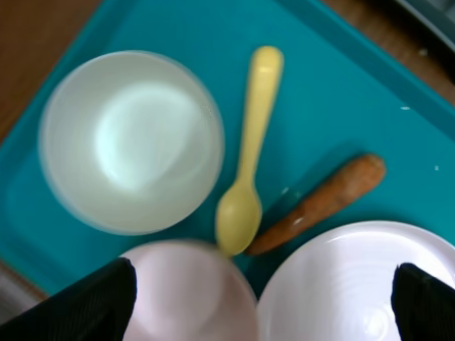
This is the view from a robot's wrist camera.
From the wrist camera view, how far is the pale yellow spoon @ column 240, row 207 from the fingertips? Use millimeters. I estimate 159 millimetres.
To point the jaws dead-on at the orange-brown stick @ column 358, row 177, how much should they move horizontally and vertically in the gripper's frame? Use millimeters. The gripper should go 68 millimetres right and 45 millimetres down.
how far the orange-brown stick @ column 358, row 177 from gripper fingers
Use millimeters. I'd put it at 160 millimetres.
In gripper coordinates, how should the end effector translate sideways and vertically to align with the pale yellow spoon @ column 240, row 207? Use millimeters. Aligning the claw with the pale yellow spoon @ column 240, row 207 in the gripper's frame takes 19 millimetres left and 72 millimetres down.
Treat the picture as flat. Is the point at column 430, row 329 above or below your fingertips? The point at column 430, row 329 appears below the fingertips in the picture.
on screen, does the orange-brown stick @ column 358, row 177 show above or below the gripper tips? In the 2D image, the orange-brown stick @ column 358, row 177 is above the gripper tips.
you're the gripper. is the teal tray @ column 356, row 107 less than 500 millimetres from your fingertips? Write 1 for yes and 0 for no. 1
